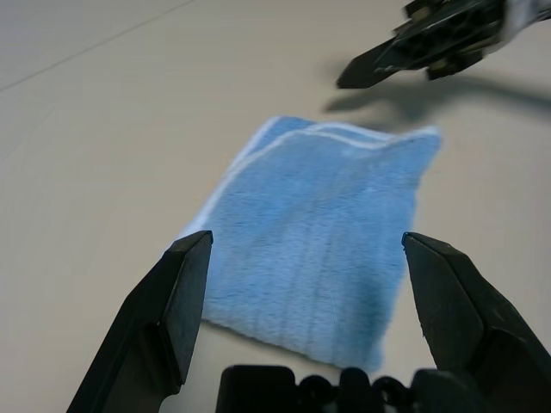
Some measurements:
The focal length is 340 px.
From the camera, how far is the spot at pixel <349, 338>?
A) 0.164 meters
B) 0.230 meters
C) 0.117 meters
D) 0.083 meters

A) 0.164 meters

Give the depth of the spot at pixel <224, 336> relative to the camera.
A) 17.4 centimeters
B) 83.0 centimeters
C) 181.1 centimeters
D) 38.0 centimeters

A) 17.4 centimeters

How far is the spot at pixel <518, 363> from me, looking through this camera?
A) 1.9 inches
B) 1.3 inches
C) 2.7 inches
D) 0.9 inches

C) 2.7 inches

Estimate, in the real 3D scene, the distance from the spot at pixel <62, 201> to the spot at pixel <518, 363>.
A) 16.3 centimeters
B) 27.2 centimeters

B) 27.2 centimeters

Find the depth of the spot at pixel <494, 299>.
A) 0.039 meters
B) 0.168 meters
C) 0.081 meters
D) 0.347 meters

C) 0.081 meters

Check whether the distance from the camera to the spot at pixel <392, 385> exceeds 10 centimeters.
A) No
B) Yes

A) No

